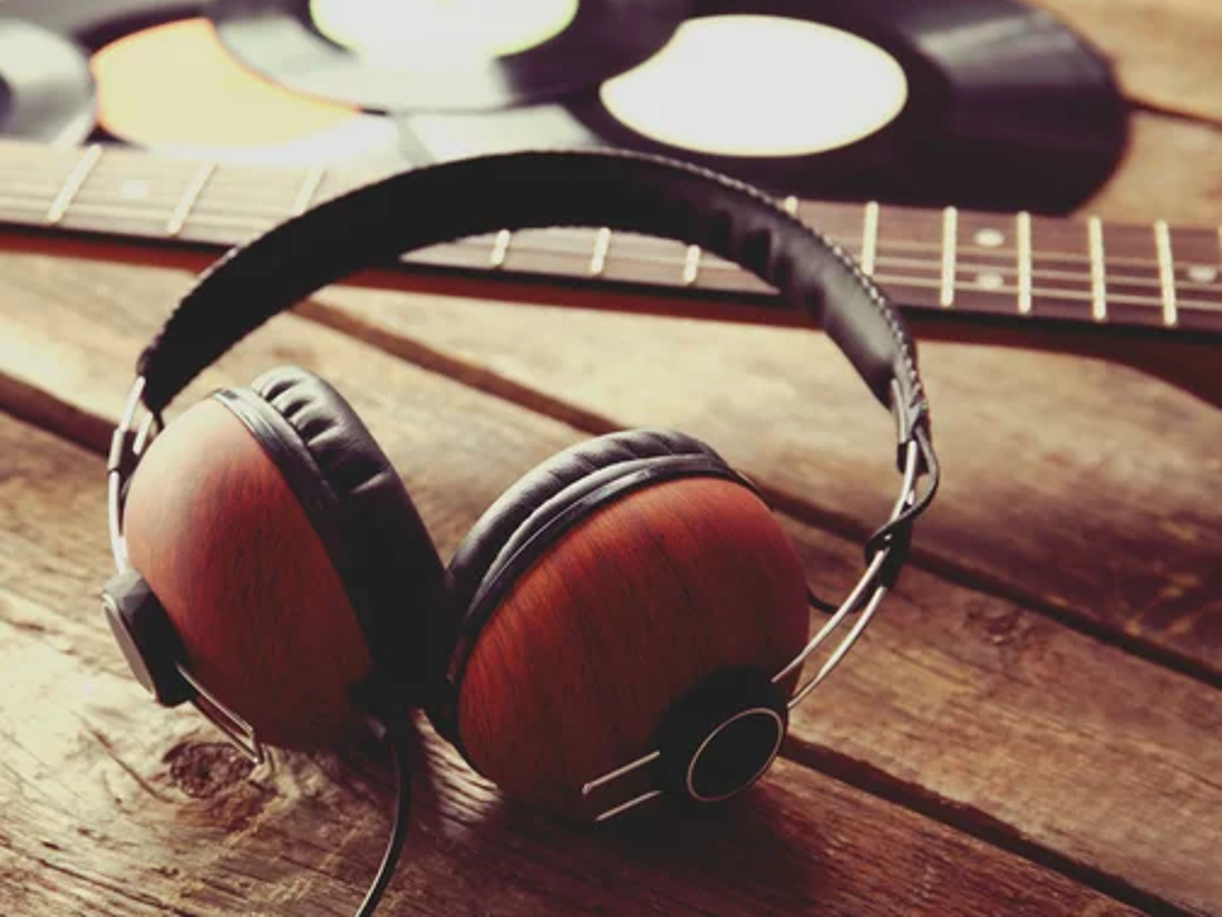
how far away is the headband located at (554, 202) from the camera in this shot
Give it in centimetres.
Answer:
59.0
I want the one farther from the camera, the metal adjustment arm located at (117, 486) or the record label located at (764, 110).
Answer:
record label
what is distance of the fret located at (1097, 265) to the camera
Give it in centimetres.
Answer:
64.6
Where along the depth axis is the ear cushion located at (352, 513), counting from the camera, in centimetres?
Answer:
48.9
Using depth, how far is the record label located at (764, 110) from the fret located at (1097, 265), in centimetres?
Answer:
18.0
Work out which of the spot at pixel (1167, 57) and the ear cup located at (612, 607) is closer to the camera.
Answer:
ear cup located at (612, 607)
Which object lies further away from the lens, the spot at pixel (233, 141) or the spot at pixel (141, 595)?
Answer:
spot at pixel (233, 141)
